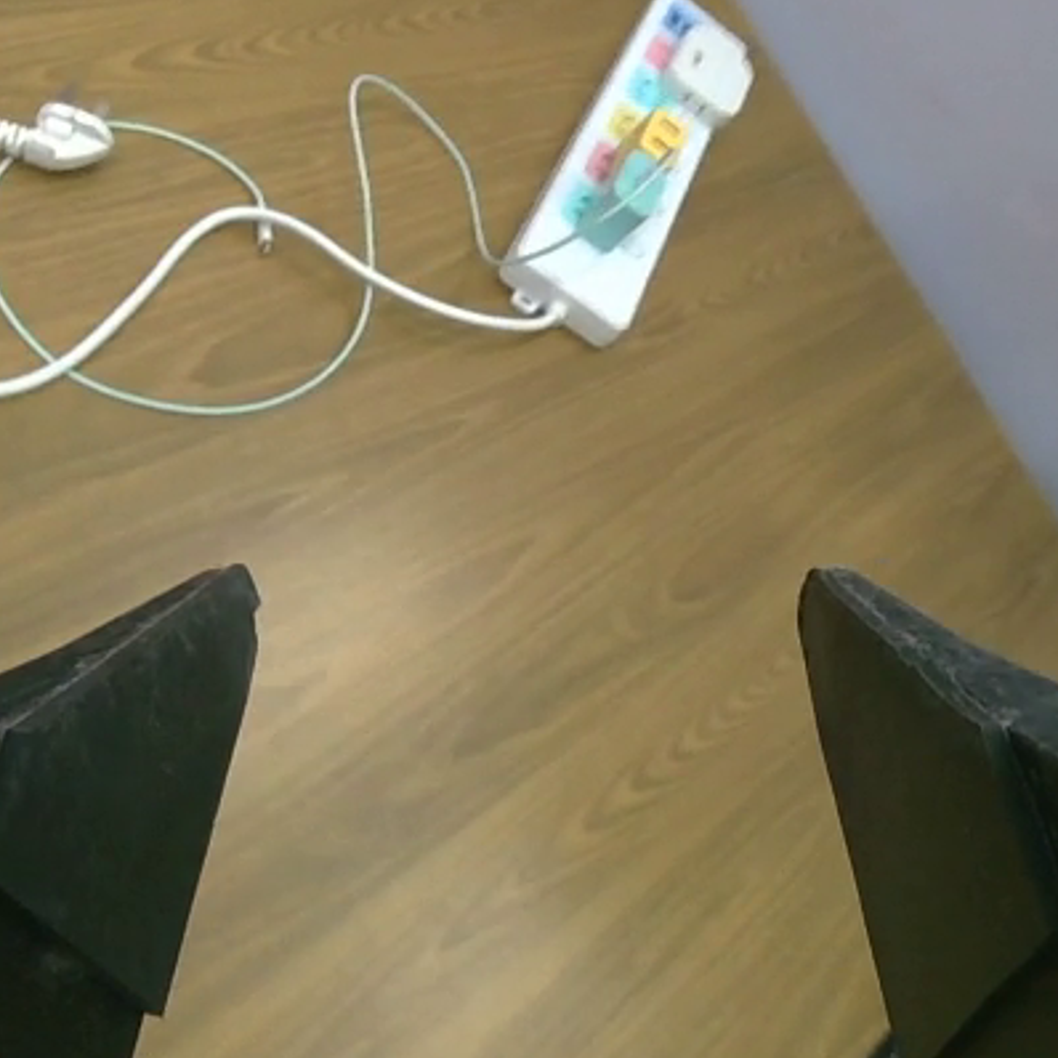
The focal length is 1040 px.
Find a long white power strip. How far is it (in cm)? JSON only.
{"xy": [618, 190], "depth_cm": 58.2}
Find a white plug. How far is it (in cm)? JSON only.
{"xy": [711, 73], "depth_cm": 71.0}
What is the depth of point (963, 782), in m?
0.093
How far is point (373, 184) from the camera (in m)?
0.580
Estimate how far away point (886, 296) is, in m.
0.786
